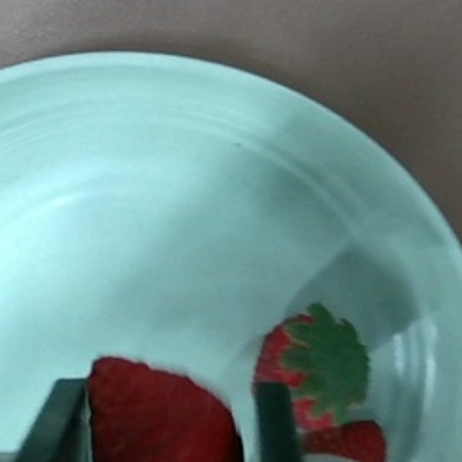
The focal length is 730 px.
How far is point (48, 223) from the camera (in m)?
0.206
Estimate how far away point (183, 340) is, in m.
0.214
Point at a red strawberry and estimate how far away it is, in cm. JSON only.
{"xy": [165, 438], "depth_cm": 13.8}
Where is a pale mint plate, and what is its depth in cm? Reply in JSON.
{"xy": [68, 212], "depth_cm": 20.6}
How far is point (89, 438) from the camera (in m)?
0.152
